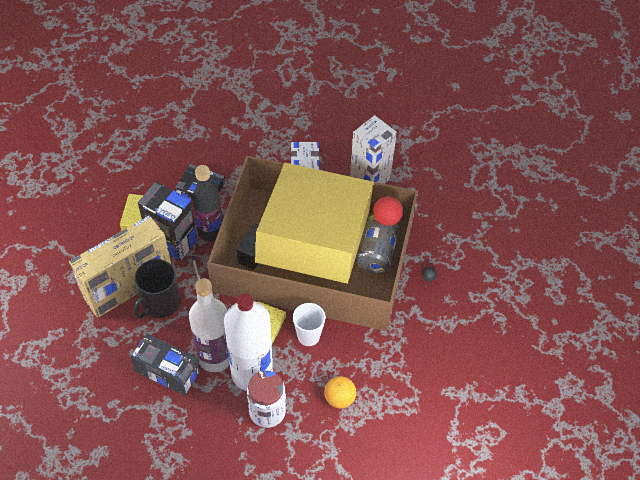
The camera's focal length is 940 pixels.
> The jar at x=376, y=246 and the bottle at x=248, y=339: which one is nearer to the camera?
Between the jar at x=376, y=246 and the bottle at x=248, y=339, the lens is nearest to the bottle.
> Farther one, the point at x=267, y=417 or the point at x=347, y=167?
Ranking the point at x=267, y=417 and the point at x=347, y=167 by depth, the farther comes out as the point at x=347, y=167.
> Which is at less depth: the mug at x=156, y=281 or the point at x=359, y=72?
Of the mug at x=156, y=281 and the point at x=359, y=72, the shallower in depth is the mug at x=156, y=281.
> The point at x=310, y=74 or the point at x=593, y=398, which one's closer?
The nearer to the camera, of the point at x=593, y=398 and the point at x=310, y=74, is the point at x=593, y=398.
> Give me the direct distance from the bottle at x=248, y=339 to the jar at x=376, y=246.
Going straight from the bottle at x=248, y=339 to the jar at x=376, y=246 covers 0.4 m.
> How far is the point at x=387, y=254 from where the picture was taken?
The point at x=387, y=254 sits 2.1 m from the camera.
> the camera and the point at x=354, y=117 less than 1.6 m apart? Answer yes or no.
No.
